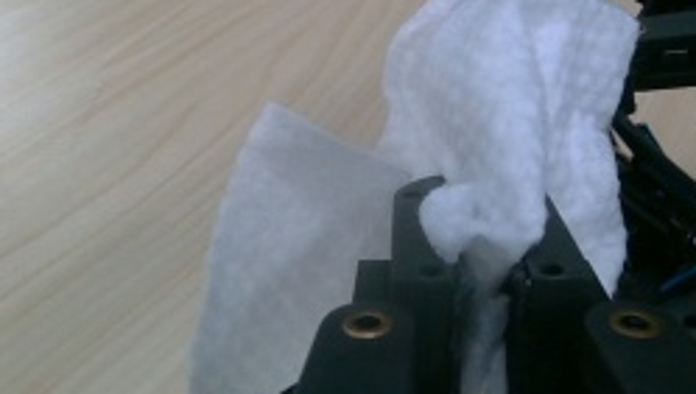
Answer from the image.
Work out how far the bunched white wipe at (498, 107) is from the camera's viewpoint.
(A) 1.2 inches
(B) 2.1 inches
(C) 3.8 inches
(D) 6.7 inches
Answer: C
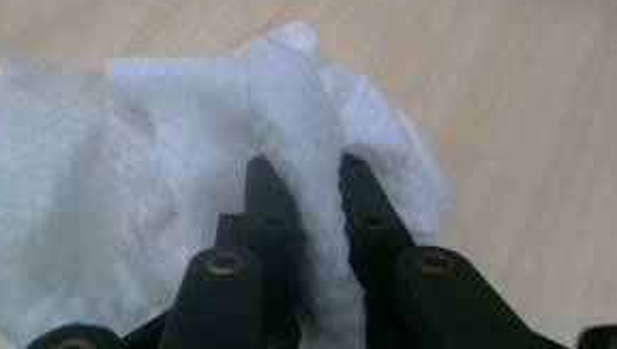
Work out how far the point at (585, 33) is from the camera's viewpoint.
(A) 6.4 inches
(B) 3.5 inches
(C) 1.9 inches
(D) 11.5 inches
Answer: A
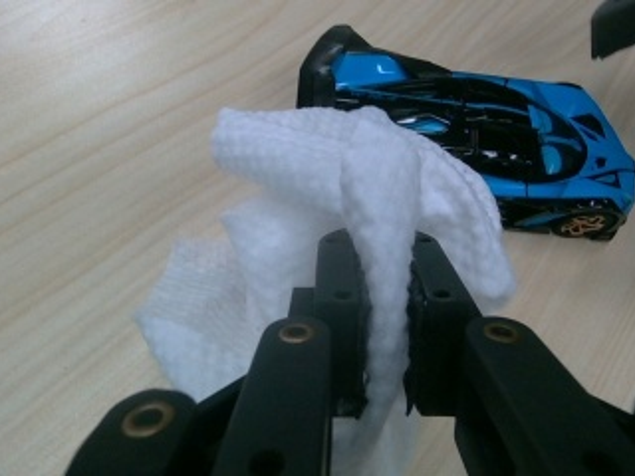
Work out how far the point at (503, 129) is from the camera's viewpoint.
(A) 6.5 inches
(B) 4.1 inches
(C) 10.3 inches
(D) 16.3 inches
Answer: A
